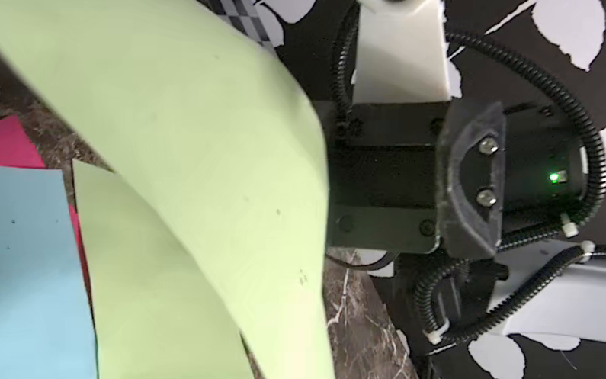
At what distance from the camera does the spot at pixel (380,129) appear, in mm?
Maybe 241 mm.

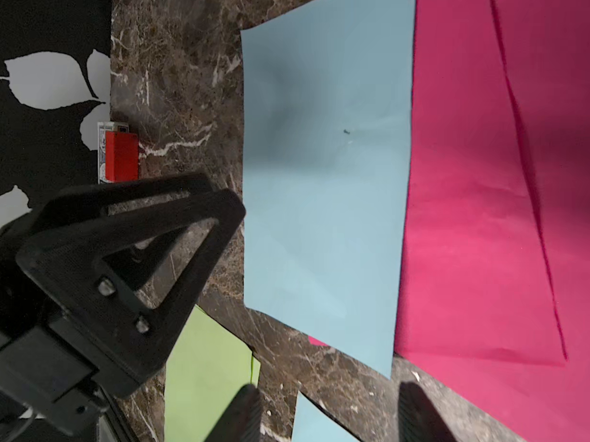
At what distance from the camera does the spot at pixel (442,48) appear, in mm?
Maybe 153 mm.

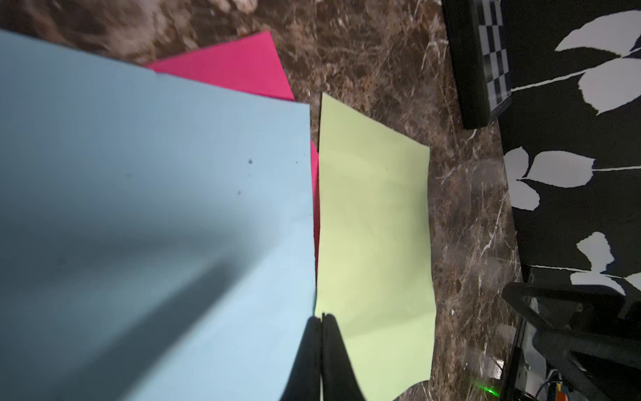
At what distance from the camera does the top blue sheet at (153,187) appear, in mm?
Maybe 93 mm.

